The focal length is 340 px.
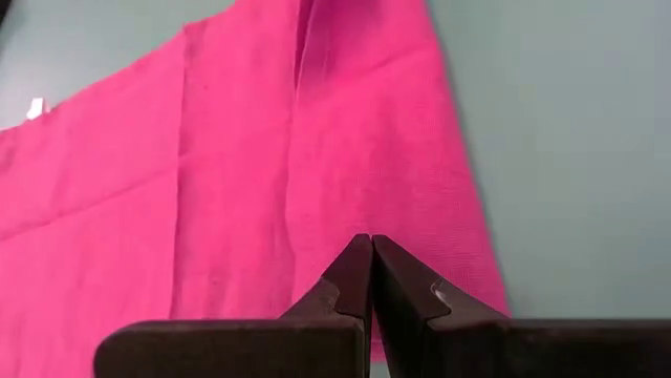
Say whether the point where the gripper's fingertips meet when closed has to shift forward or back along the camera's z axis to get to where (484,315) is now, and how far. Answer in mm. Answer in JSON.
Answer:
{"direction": "back", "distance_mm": 51}

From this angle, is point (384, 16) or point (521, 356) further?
point (384, 16)

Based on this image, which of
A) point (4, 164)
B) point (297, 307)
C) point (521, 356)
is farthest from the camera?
point (4, 164)

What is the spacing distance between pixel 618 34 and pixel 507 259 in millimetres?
107

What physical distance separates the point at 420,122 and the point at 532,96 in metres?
0.049

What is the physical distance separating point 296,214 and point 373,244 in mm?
64

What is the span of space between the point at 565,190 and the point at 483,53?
2.99 inches

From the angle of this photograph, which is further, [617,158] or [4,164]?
[4,164]

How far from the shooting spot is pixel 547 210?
0.409 feet

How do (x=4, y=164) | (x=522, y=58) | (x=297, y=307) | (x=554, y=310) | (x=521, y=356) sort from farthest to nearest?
(x=4, y=164) > (x=522, y=58) > (x=554, y=310) > (x=297, y=307) > (x=521, y=356)

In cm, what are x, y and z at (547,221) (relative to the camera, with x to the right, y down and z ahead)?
(7.7, 1.1, 12.3)

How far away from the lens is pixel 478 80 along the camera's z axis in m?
0.156

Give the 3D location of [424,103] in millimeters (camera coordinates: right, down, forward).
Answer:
(37, -38, 147)

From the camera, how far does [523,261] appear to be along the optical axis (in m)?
0.120

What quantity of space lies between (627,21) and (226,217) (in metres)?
0.199

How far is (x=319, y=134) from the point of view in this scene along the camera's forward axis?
0.529ft

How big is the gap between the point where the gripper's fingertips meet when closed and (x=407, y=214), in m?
0.033

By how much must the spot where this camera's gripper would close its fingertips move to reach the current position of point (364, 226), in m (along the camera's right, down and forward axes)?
(0.001, -0.005, 0.030)

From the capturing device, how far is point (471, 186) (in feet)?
0.433

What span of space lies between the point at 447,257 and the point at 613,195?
0.203ft

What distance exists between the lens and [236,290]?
0.517ft

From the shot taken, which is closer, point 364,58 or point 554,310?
point 554,310

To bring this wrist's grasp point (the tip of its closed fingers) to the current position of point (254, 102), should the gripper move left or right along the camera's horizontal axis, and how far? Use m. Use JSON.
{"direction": "left", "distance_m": 0.057}

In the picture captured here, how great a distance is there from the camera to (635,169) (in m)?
0.118

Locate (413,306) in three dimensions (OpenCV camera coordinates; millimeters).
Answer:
(14, 21, 64)

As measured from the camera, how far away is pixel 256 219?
0.166 meters

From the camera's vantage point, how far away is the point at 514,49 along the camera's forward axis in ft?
0.512
